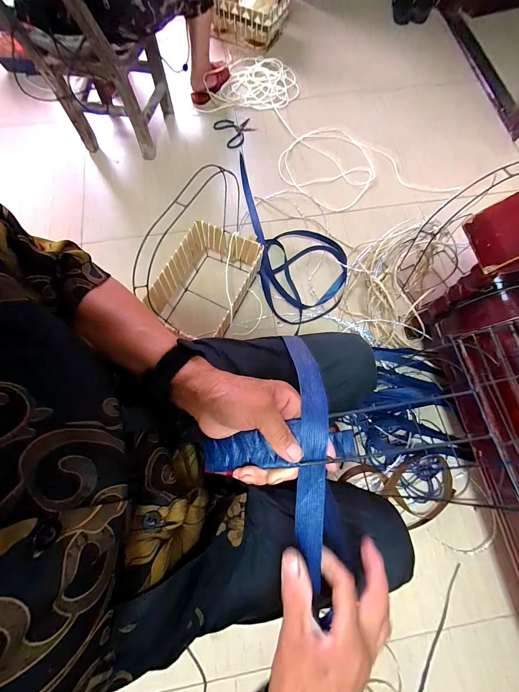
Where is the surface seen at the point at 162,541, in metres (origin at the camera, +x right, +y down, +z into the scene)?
(-0.089, 0.178, 0.286)

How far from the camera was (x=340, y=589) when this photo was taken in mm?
268

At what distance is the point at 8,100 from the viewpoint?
129.0 centimetres

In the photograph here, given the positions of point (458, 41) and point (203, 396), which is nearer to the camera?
point (203, 396)

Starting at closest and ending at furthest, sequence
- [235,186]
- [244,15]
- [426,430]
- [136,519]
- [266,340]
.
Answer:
[136,519]
[266,340]
[235,186]
[426,430]
[244,15]

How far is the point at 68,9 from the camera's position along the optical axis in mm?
710

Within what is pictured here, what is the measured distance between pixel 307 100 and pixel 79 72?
84.8 centimetres

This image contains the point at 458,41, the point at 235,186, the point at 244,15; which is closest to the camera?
the point at 235,186

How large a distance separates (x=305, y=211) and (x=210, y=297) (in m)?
0.473

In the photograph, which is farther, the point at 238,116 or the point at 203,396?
the point at 238,116

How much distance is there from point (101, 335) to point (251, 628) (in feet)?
2.568

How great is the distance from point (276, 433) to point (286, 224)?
0.943 m

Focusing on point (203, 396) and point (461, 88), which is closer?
point (203, 396)

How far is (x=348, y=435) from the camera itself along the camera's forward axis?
0.665m

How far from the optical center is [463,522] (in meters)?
0.783

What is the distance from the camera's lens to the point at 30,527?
166mm

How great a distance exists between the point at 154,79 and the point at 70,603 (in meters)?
1.433

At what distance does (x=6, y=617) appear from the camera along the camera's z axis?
153mm

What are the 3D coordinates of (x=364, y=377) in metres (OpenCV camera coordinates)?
(0.152, 0.045, 0.436)

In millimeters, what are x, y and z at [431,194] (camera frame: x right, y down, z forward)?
(645, -570, 1096)

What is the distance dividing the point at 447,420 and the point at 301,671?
2.737ft

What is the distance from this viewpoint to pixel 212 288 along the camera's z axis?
997mm

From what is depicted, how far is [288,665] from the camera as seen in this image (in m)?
0.227
